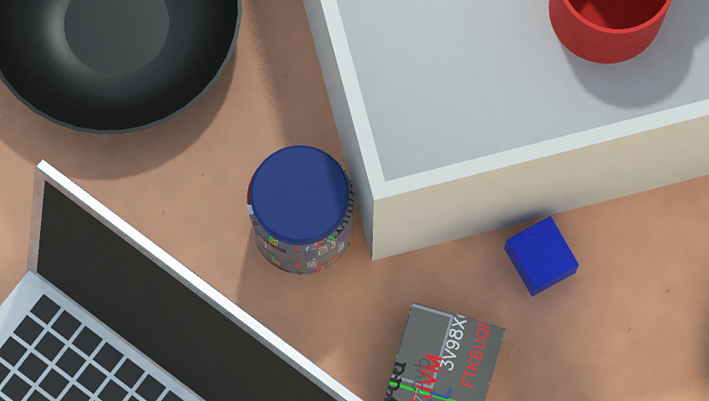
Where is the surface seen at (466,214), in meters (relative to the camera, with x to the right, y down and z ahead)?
(0.077, 0.009, 1.792)

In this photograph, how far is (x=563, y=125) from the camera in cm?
189.1

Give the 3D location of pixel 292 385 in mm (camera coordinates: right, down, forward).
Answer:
(-41, 121, 1700)

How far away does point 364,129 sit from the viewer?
1.668 meters

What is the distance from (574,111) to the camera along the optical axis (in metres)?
1.893

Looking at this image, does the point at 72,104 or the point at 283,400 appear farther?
the point at 72,104

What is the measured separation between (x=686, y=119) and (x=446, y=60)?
0.911 ft

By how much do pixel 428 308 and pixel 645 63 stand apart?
0.806 feet

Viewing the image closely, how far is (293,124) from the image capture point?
1895 mm

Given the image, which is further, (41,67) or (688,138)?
(41,67)

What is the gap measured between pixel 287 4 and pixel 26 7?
0.624 feet

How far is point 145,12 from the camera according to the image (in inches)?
75.09

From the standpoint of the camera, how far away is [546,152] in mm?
1665

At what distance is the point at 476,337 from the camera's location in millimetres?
1835

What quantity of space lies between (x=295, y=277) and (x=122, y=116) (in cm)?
17.0

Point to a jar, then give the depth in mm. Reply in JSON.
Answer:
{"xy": [301, 210], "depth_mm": 1762}

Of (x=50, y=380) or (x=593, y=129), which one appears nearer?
(x=593, y=129)

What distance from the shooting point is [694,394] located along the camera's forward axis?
1.855 metres
